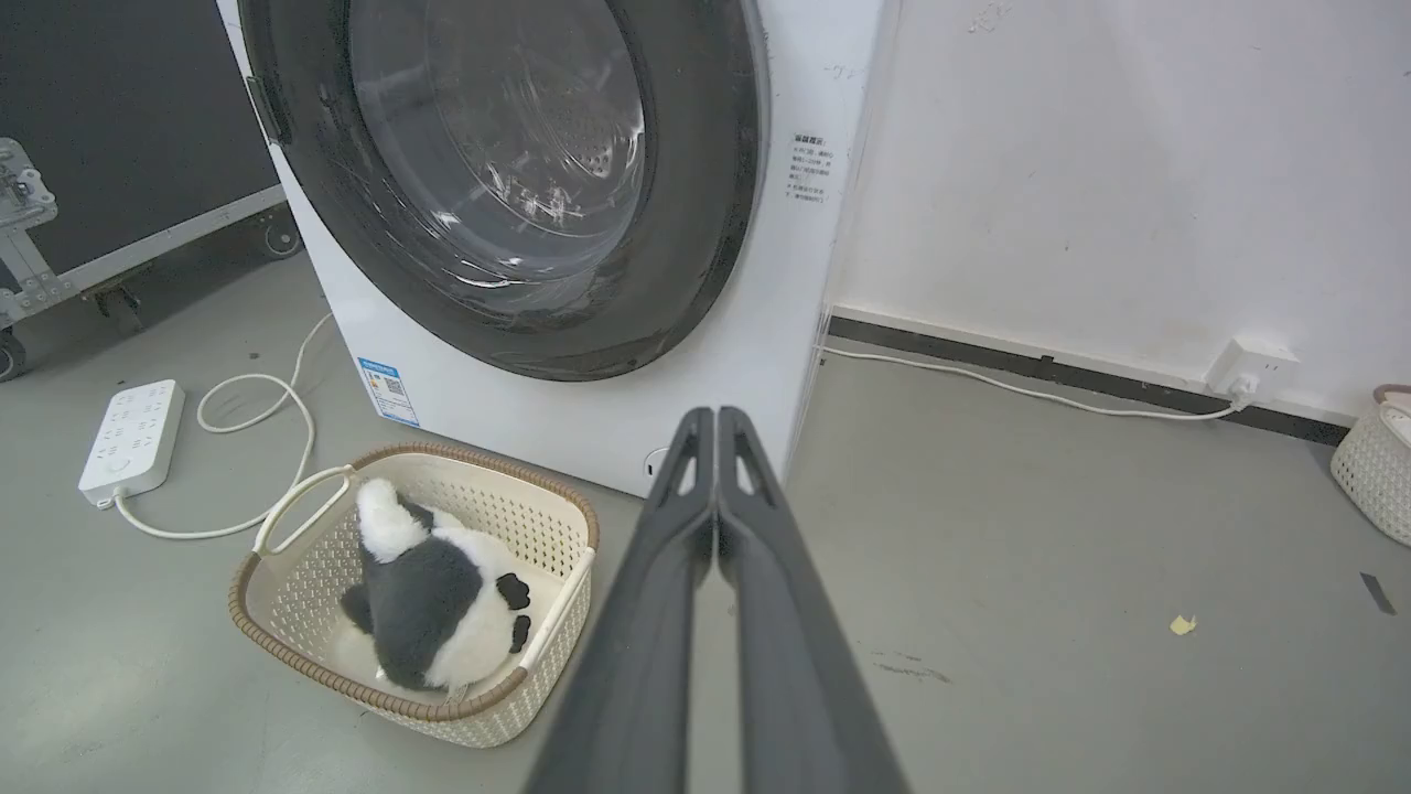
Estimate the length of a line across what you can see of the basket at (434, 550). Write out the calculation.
True size: about 25.7 cm
Edges: (359, 703), (482, 455)
Apparent size = sqrt((482 - 359)^2 + (703 - 455)^2) = 277 px
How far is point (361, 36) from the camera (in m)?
0.478
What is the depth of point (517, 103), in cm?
49.3
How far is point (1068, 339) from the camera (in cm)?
94.8
